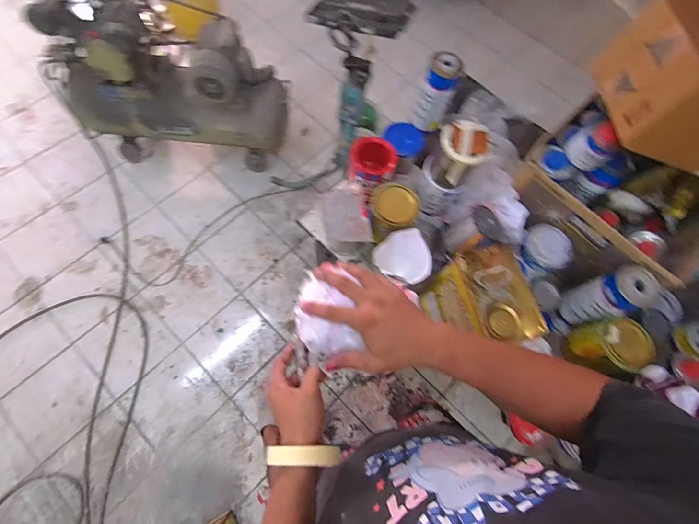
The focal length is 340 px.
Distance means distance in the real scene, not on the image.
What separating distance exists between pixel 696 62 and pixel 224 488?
1.71m

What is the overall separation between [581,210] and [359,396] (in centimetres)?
106.7

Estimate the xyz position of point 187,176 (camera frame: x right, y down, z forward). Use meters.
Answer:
(-0.808, -0.430, 1.701)

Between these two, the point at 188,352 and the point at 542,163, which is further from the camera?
the point at 188,352

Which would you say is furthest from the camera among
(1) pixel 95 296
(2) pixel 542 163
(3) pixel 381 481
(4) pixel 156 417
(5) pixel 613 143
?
(1) pixel 95 296

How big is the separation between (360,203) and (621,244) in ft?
1.76

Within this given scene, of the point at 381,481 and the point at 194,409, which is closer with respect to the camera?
the point at 381,481

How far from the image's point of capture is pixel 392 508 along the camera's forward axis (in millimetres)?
329

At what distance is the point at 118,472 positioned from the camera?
1.27m

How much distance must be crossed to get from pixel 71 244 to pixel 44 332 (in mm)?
402

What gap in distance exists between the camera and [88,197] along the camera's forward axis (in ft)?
5.41

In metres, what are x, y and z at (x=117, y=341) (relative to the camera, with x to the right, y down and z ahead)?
(-0.969, 0.332, 1.425)

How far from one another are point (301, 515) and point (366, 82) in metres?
1.02

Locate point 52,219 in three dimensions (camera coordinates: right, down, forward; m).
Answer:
(-1.402, -0.202, 1.606)

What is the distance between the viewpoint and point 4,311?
1.46 meters

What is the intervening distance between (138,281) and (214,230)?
1.285 feet

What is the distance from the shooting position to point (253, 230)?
1635 mm

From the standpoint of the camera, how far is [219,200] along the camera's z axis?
168.8 cm

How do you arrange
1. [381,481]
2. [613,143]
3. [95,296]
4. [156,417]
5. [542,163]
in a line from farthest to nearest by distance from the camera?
[95,296] → [156,417] → [542,163] → [613,143] → [381,481]

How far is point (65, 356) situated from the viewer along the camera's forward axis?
4.503 feet

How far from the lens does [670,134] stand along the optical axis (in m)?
0.65

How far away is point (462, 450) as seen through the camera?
390mm

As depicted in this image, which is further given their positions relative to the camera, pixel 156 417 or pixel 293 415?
pixel 156 417
